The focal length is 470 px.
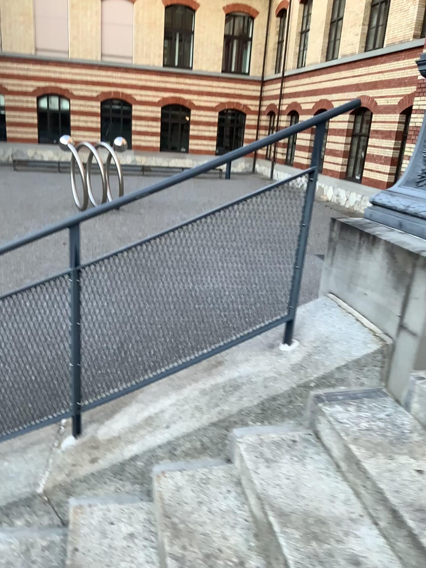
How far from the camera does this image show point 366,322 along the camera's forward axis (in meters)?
2.13

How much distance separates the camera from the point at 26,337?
77.2 inches

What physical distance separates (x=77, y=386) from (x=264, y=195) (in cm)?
113

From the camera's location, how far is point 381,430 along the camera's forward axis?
1.73 m

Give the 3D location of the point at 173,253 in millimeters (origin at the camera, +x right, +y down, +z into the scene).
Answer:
(-159, -101, 1933)

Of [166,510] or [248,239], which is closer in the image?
[166,510]

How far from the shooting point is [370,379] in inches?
77.2

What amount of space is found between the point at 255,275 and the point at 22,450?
133 cm

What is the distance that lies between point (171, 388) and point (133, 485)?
0.46 m

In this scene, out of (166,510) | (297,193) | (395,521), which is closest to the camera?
(395,521)

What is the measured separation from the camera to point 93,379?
2062 mm

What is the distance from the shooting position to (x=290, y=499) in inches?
61.8

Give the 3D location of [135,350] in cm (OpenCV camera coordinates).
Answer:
(-33, 31, 202)

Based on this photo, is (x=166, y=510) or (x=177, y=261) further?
(x=177, y=261)

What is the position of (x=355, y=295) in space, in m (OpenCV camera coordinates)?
(0.68, 0.08, 2.25)

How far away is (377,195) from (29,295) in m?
1.67

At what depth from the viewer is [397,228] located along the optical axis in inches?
81.4

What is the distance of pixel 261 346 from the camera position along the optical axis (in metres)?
2.30

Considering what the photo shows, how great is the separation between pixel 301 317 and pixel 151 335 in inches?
29.3

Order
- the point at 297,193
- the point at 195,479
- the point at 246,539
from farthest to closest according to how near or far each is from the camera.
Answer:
the point at 297,193
the point at 195,479
the point at 246,539

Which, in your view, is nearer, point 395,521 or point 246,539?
point 395,521

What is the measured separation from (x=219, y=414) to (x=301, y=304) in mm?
754

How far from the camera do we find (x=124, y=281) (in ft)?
6.35
